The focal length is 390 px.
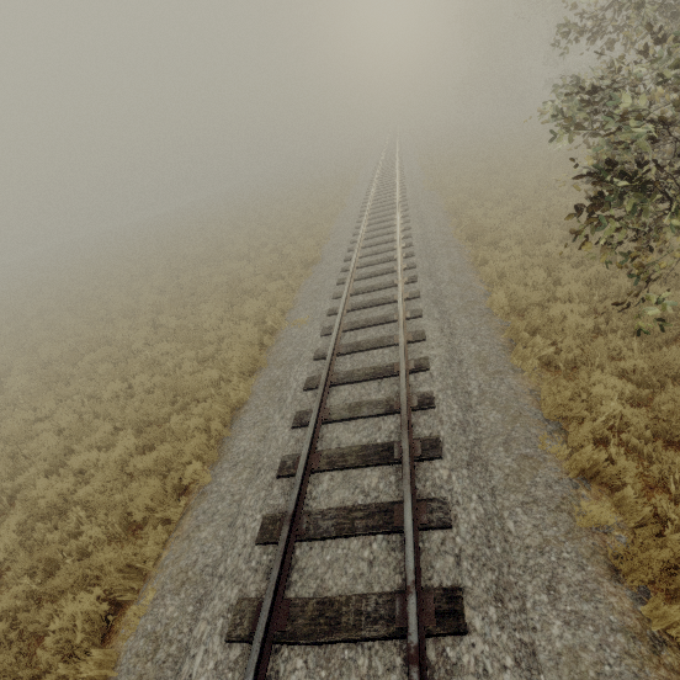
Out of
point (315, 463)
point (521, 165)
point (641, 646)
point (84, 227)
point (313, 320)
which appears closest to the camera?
point (641, 646)

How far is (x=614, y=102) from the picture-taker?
4749 millimetres

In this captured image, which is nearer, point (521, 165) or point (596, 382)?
point (596, 382)

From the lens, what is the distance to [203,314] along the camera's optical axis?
48.5 ft

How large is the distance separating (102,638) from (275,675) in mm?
3135

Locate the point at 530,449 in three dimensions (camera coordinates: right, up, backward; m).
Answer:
(2.63, -1.50, -5.27)

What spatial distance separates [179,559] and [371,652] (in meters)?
3.04

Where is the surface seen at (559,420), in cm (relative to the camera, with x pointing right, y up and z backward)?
(330, -121, -573)

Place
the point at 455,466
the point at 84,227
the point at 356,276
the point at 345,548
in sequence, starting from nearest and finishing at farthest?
the point at 345,548 < the point at 455,466 < the point at 356,276 < the point at 84,227

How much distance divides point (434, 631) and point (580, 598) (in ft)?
4.80

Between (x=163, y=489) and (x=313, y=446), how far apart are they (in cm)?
314

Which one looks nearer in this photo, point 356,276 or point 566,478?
point 566,478

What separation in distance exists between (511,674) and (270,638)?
230 centimetres

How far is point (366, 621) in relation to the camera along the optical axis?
383 cm

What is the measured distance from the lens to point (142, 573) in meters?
5.85

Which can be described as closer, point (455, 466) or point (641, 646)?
point (641, 646)

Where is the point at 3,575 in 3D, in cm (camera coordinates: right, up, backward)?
(-540, -379, -643)

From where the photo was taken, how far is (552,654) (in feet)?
10.9

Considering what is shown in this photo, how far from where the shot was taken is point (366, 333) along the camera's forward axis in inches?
361

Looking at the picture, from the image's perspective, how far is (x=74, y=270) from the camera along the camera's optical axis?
3161 cm

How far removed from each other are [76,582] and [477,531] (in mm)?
5622
